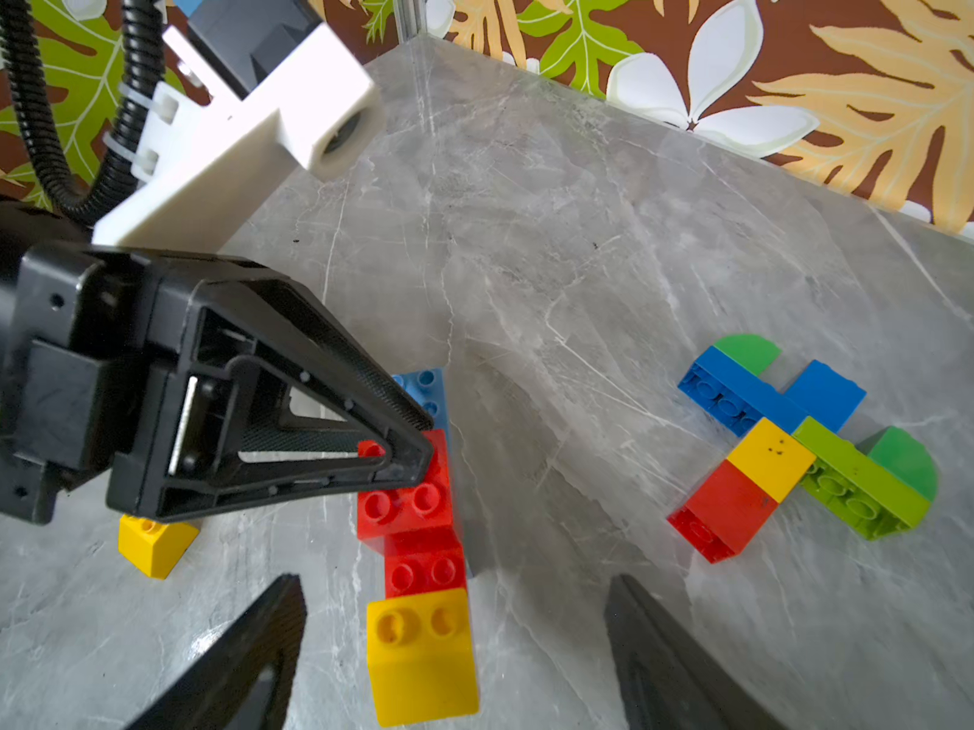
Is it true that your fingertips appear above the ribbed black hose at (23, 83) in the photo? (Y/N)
N
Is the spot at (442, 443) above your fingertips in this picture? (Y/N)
Y
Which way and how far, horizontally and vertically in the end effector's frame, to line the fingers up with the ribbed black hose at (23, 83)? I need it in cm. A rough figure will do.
left by 14 cm, up by 10 cm
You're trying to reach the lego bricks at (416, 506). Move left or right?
left
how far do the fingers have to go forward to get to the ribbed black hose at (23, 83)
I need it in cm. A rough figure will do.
~9 cm
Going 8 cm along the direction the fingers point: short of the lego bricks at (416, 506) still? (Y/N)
N
